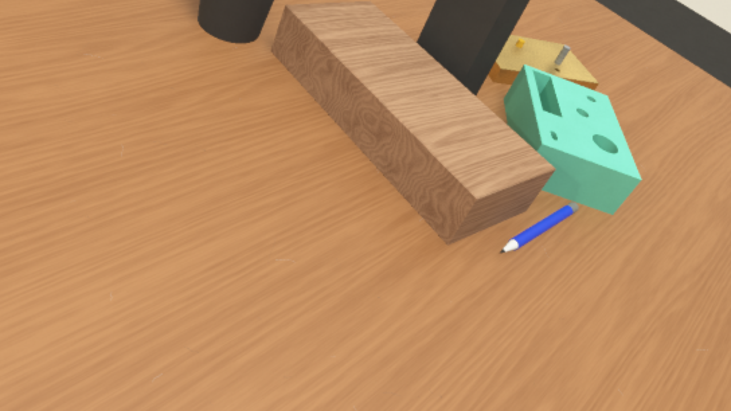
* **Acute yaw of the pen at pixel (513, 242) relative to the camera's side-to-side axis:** 43°
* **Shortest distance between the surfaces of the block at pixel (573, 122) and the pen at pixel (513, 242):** 1 cm
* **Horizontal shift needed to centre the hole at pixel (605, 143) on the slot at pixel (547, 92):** 6 cm
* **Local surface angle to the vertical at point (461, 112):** 90°
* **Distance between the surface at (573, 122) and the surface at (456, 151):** 14 cm
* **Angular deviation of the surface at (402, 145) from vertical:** 0°
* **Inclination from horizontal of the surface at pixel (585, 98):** 2°
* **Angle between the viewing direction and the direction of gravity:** 50°
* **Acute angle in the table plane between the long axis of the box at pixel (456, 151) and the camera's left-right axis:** 51°
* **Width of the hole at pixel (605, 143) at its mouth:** 2 cm
